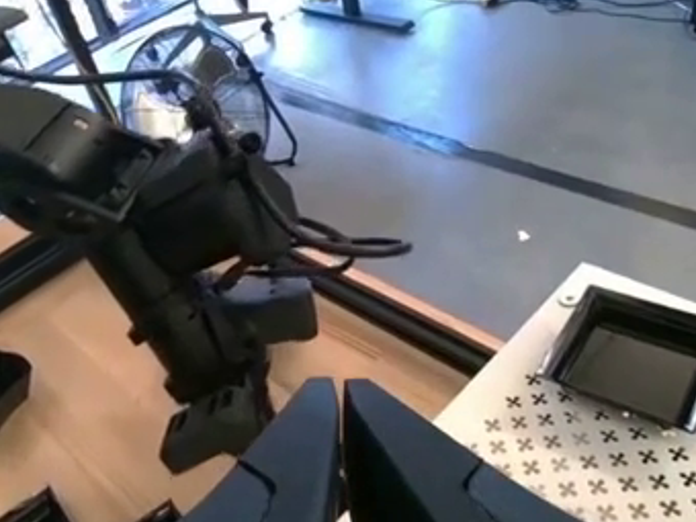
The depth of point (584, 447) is 277 mm.
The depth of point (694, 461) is 265 mm.
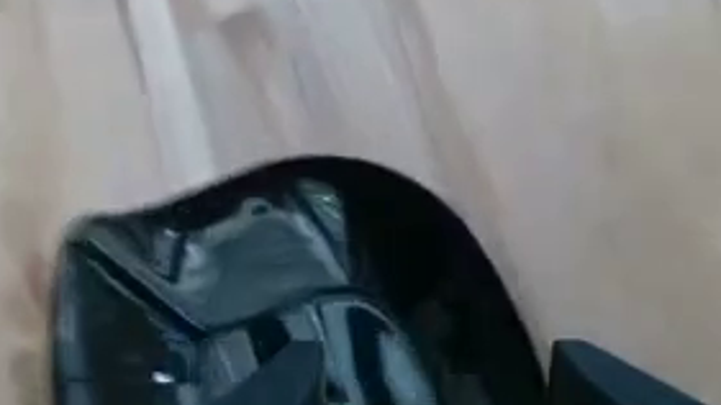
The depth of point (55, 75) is 204 mm.
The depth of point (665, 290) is 154 mm.
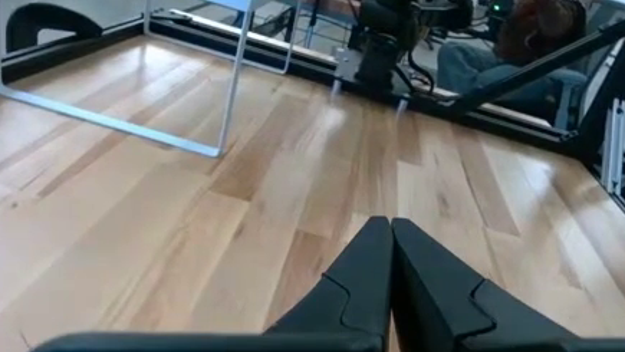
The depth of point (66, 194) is 361 mm.
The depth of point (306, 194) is 439 mm.
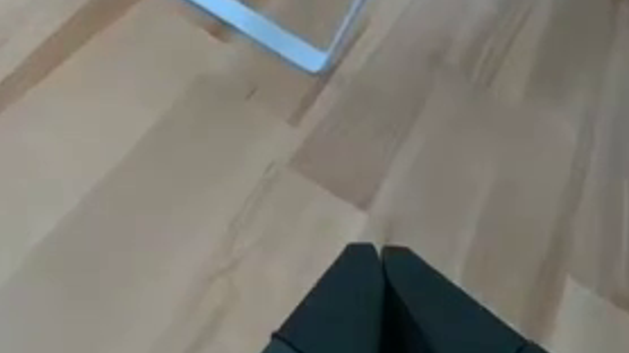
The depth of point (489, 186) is 332 mm.
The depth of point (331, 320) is 79 mm.
